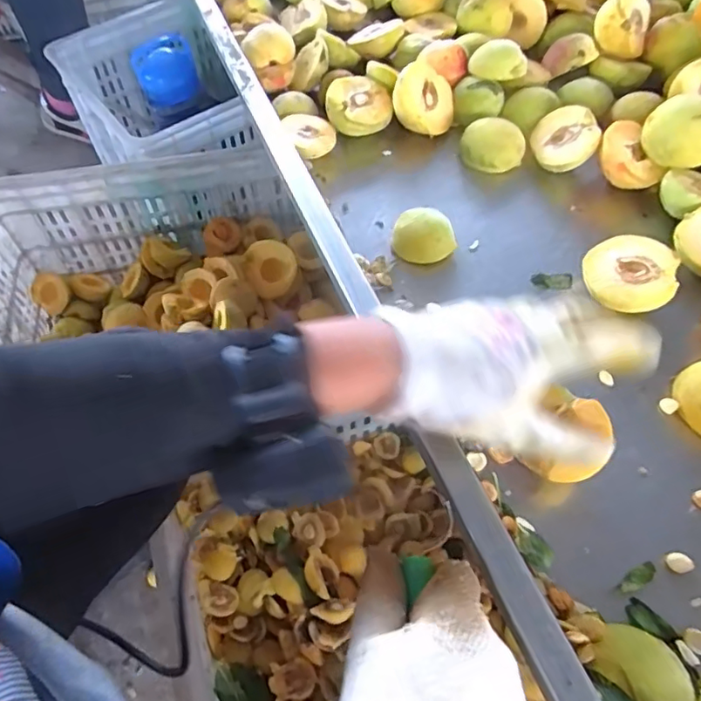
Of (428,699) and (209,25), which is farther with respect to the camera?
(209,25)

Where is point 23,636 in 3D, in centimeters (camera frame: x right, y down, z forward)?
(-19.5, 17.1, 31.7)

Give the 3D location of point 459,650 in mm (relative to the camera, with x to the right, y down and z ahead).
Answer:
(47, 131, 243)

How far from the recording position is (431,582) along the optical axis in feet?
0.908

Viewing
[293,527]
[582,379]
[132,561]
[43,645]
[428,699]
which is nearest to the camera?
[428,699]

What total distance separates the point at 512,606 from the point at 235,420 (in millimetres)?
178

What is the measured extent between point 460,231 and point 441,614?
0.352 meters

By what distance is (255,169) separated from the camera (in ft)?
2.597

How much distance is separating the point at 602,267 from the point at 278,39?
0.430m

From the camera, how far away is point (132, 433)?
0.288 metres

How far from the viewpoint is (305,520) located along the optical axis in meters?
0.549

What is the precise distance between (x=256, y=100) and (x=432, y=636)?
19.59 inches

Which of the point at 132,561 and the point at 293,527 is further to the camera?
the point at 132,561

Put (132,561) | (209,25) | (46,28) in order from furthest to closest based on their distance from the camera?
(46,28), (132,561), (209,25)

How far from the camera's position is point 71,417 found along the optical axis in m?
0.280

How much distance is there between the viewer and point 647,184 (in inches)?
20.73

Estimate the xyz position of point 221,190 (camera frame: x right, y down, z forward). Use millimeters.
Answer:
(-196, -241, 817)

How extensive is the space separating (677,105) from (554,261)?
0.177 meters

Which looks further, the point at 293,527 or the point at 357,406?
the point at 293,527

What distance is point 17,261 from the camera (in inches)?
31.82

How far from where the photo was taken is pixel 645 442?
40.4 cm

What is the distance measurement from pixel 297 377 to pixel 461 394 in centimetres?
8.6

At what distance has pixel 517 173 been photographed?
56.0cm
